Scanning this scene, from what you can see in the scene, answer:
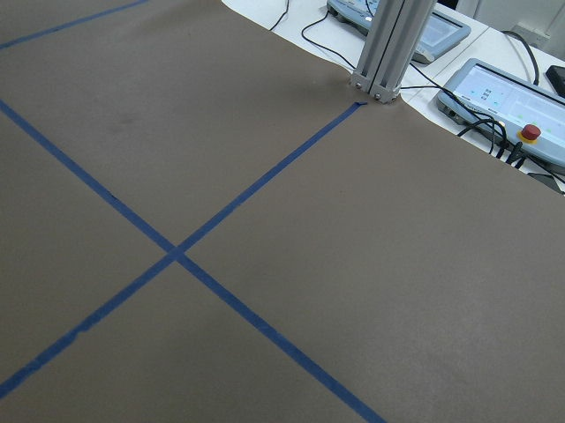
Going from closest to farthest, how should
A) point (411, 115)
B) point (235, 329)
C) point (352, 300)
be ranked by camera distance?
point (235, 329)
point (352, 300)
point (411, 115)

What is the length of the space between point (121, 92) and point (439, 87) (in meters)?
0.574

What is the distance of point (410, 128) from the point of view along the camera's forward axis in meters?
0.566

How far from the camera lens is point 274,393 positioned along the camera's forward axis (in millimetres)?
320

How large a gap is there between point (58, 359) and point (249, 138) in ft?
1.005

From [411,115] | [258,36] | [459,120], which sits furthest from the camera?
[459,120]

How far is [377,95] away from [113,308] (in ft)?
1.448

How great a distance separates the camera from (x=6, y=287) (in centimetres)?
33.9

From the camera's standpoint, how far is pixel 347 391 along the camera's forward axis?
0.330m

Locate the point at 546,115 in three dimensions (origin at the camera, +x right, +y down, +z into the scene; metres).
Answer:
(0.509, -0.185, 0.788)

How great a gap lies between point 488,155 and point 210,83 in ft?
1.287

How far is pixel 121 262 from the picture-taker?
37.0cm

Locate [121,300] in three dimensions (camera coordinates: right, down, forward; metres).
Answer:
(-0.138, 0.077, 0.347)

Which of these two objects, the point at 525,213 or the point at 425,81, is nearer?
the point at 525,213

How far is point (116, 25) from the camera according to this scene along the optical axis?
0.613 metres

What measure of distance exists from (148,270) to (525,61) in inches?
40.28

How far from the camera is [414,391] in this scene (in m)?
0.339

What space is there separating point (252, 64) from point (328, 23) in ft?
1.441

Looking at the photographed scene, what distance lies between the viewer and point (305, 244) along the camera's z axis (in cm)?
41.5

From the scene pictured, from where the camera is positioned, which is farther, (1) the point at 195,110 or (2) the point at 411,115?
(2) the point at 411,115

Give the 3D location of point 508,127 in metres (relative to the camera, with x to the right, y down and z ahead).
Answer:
(0.405, -0.150, 0.735)

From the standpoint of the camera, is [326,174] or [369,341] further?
[326,174]

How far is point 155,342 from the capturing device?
0.331 meters
